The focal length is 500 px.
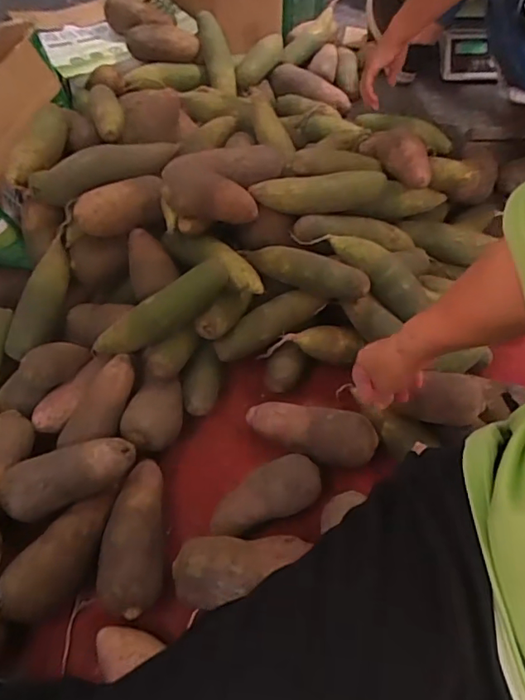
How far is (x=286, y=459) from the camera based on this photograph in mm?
662

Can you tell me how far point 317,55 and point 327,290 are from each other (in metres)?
0.778

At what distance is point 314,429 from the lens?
26.30 inches

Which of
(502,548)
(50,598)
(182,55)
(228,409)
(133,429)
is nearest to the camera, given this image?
(502,548)

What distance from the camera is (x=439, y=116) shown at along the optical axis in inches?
46.58

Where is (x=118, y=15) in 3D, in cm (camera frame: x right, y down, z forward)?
(-32.6, -75.5, 113.8)

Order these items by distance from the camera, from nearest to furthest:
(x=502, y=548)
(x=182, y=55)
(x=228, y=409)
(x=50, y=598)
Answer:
(x=502, y=548) → (x=50, y=598) → (x=228, y=409) → (x=182, y=55)

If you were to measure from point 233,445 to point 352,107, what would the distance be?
2.784 feet

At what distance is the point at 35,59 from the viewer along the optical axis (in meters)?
0.923

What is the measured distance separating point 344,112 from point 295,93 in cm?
12.3

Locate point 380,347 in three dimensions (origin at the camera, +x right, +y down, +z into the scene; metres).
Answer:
(0.130, -0.003, 0.557)

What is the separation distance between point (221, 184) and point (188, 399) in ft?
0.998

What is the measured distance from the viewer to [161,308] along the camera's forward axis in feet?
2.232

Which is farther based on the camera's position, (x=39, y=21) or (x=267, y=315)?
(x=39, y=21)

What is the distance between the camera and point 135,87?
3.293ft

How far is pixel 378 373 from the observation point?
21.54 inches

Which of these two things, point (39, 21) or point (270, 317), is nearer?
point (270, 317)

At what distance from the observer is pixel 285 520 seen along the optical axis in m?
0.649

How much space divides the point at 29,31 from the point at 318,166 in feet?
2.008

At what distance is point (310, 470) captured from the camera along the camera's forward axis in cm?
66.1

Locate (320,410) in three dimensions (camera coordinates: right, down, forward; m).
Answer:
(0.081, 0.084, 0.699)

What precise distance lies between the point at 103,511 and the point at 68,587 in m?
0.091
